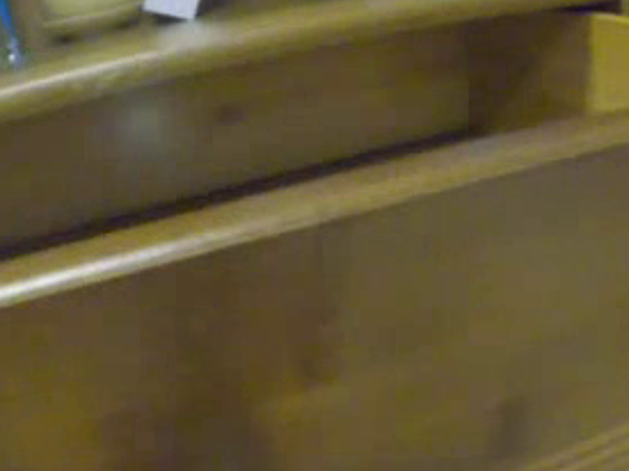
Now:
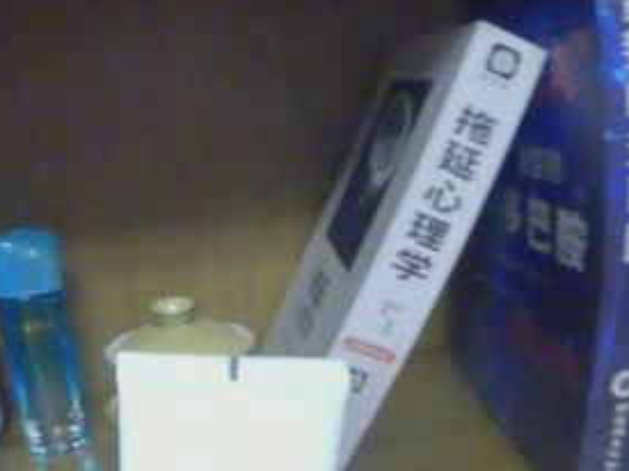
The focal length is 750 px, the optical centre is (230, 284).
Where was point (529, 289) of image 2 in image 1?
out of view
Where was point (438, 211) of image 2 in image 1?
out of view
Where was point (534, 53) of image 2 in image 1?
out of view
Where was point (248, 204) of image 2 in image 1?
out of view
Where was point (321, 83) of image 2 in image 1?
out of view
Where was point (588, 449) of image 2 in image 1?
out of view
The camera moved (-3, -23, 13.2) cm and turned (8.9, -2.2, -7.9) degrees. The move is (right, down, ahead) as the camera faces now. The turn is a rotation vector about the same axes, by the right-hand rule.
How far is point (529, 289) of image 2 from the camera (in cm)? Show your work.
Match in image 1: out of view, so can't triangulate
Depth ≈ 33.3 cm
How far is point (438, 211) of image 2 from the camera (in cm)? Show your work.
Match in image 1: out of view, so can't triangulate
Depth ≈ 29.9 cm
